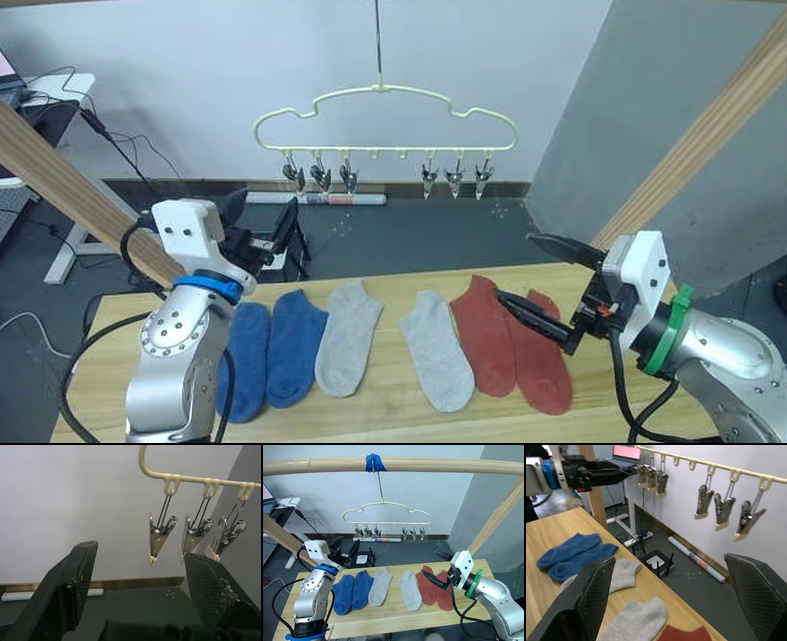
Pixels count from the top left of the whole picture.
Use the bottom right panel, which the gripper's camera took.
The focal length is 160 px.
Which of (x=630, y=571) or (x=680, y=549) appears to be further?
(x=680, y=549)

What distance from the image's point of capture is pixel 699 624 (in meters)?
0.32

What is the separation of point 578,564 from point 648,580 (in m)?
0.19

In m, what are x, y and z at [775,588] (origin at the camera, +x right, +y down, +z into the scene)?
(0.049, 0.018, 0.064)

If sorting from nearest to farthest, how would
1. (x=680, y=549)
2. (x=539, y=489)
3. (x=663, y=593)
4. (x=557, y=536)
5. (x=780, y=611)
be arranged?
(x=780, y=611) → (x=539, y=489) → (x=663, y=593) → (x=557, y=536) → (x=680, y=549)

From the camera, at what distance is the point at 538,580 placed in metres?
0.40

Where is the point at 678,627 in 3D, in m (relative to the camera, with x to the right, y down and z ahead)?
(0.047, 0.168, 0.318)

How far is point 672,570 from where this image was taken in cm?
128.7

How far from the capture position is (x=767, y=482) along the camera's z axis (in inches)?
7.74

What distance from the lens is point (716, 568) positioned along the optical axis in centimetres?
120.7

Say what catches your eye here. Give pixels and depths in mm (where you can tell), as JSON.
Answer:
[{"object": "rolled tube", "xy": [697, 559], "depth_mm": 1305}, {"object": "small router", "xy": [657, 562]}]

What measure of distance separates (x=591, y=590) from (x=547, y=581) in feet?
1.38

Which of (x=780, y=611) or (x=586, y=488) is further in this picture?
(x=586, y=488)

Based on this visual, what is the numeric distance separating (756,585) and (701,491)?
212 mm

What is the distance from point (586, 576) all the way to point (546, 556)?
477 mm

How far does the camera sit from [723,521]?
258mm

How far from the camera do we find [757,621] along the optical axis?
2.87 inches

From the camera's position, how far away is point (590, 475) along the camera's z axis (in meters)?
0.30
